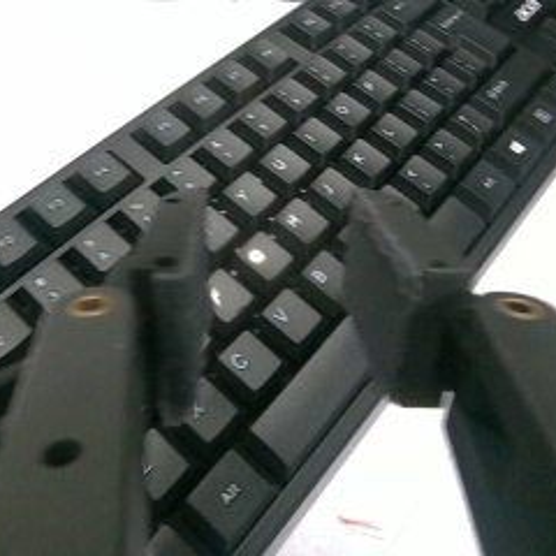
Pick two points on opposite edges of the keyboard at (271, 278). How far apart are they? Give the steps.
True span ~ 12.7 cm
Endpoints: (152, 108), (366, 413)
Span in pixels = sqrt((366 - 152)**2 + (413 - 108)**2) = 373 px
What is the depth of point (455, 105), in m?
0.201
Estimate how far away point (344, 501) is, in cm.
14.5
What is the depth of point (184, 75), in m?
0.224
